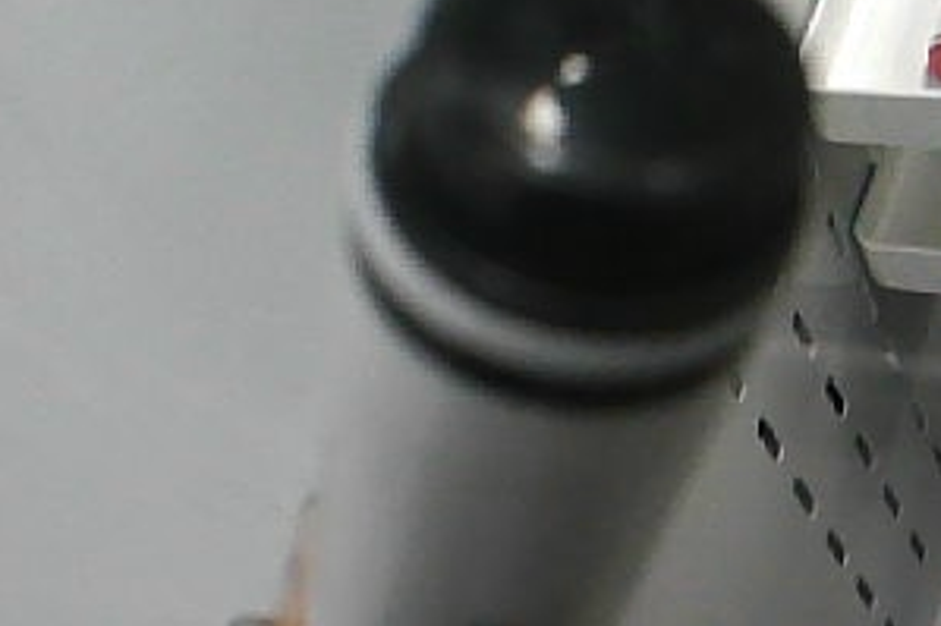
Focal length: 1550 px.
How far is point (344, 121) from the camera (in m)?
0.292
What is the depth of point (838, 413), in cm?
54.9
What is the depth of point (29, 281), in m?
0.235
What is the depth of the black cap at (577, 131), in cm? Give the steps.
Physical span ≈ 1.4 cm
Edges: (377, 103), (804, 164)
Apparent span = sqrt((804 - 377)^2 + (164 - 103)^2) = 431 px
Distance = focal length * physical span / apparent span = 1550 * 1.4 / 431 = 5.0 cm
